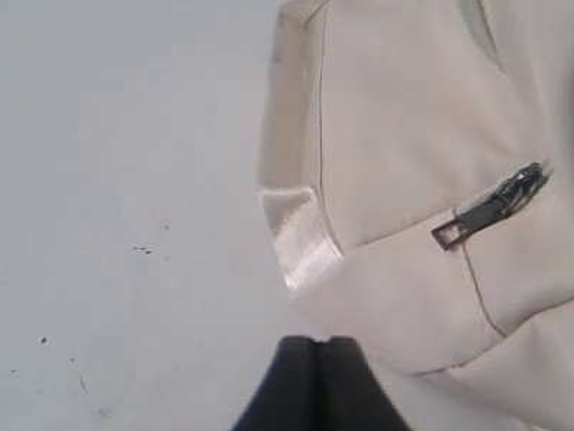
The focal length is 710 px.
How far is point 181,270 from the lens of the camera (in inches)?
12.36

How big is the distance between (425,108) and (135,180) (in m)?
0.157

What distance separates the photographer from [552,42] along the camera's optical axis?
156 millimetres

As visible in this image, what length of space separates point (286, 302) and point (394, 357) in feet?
0.189

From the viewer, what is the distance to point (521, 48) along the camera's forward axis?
0.167m

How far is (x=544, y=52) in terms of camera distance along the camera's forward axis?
6.26 inches

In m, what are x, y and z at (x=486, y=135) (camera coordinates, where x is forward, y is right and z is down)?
(0.249, 0.070, -0.028)

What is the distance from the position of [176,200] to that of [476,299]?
0.567 ft

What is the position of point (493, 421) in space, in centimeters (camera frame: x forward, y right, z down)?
(24.9, 7.2, 7.1)

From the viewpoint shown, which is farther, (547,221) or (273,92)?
(273,92)

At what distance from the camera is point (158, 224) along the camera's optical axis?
33.6 centimetres

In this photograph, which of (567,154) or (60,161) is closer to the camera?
(567,154)

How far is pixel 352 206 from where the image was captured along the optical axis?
0.880ft

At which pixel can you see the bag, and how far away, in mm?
(426, 99), 276 mm

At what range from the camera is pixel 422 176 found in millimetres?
256

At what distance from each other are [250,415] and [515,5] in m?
0.119

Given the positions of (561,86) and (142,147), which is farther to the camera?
(142,147)

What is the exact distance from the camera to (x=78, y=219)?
1.126ft
